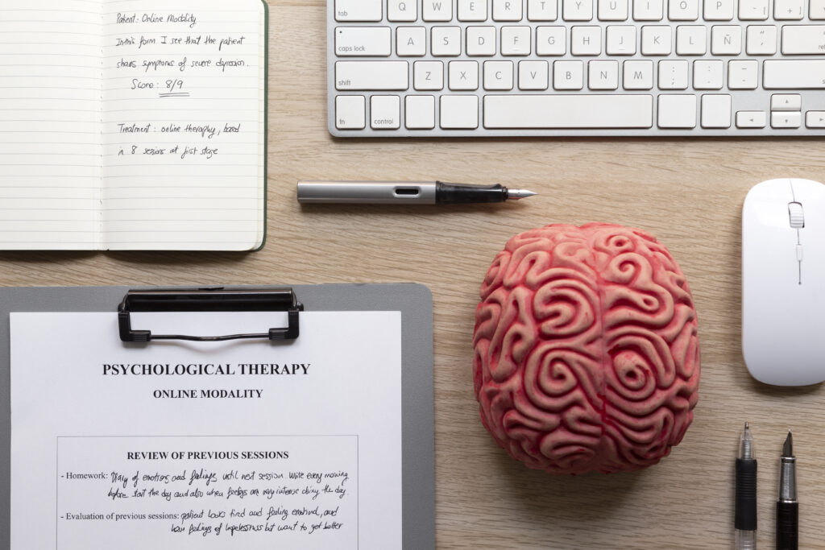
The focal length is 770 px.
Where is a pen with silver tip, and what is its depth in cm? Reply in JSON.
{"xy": [405, 192], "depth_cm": 42.3}
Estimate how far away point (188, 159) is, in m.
0.425
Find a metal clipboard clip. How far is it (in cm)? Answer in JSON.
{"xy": [209, 305], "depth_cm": 42.4}
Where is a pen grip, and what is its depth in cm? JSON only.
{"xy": [746, 494], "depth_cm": 42.0}
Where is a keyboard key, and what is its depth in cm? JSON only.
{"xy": [567, 111], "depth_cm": 42.3}
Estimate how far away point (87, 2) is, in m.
0.427
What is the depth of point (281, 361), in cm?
42.6
